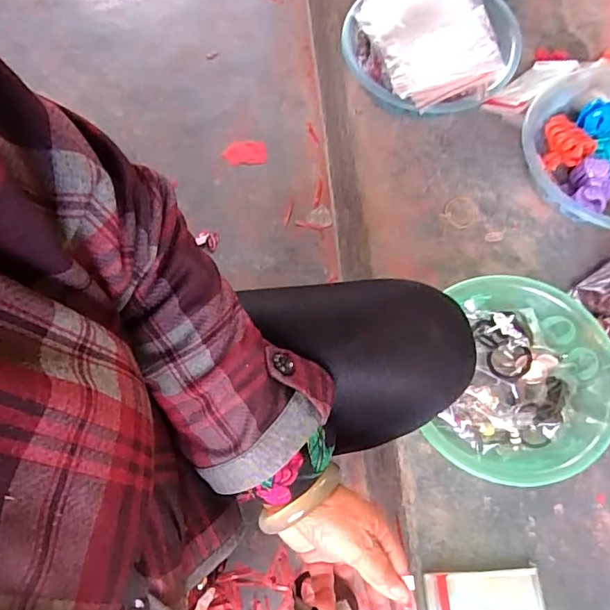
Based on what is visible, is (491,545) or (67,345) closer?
(67,345)

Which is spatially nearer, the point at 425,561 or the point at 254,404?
the point at 254,404

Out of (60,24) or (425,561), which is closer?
(425,561)

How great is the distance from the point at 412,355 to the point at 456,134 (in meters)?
0.514

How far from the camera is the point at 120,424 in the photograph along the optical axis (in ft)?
0.720

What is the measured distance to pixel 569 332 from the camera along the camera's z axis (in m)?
0.636

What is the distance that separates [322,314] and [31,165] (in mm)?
251

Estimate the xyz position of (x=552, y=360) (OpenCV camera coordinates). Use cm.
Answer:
(28.4, 7.3, 62.3)

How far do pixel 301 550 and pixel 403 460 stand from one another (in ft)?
0.832

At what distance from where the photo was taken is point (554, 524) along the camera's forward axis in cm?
59.6

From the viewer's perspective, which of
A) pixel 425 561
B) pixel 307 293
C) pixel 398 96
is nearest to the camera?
pixel 307 293

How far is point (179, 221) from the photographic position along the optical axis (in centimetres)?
33.3

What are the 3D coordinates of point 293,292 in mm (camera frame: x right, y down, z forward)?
(-14, -7, 436)

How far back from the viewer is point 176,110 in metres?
1.025

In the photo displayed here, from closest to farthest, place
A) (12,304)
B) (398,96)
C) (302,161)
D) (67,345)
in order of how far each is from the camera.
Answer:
(12,304) → (67,345) → (398,96) → (302,161)

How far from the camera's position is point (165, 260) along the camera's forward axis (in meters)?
0.308

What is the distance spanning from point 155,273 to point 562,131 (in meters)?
0.644

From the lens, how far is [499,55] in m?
0.725

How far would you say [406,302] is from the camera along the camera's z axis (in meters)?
0.415

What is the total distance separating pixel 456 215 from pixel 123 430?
0.620 metres

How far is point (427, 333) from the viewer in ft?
1.261

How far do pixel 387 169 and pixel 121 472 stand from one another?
63.7cm

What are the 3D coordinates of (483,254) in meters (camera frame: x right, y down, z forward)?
(0.233, -0.059, 0.722)
